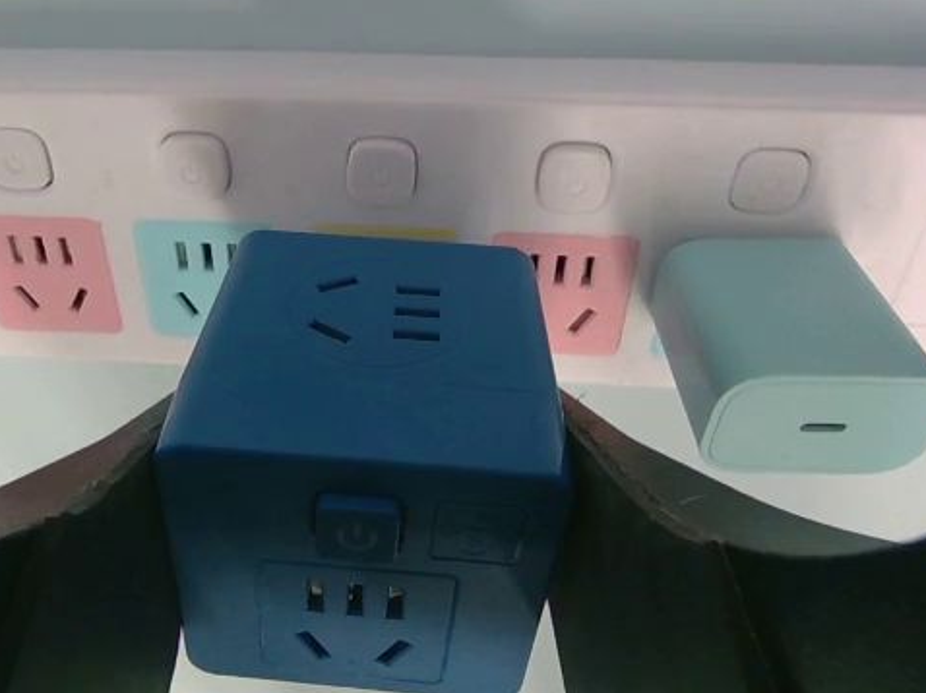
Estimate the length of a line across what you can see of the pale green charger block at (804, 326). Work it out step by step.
Physical span ≈ 4.9 cm
Edge pixels: (804, 239), (804, 473)
Span in the image = 473 − 239 = 234 px
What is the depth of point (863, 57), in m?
0.170
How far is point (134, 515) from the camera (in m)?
0.096
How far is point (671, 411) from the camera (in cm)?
24.7
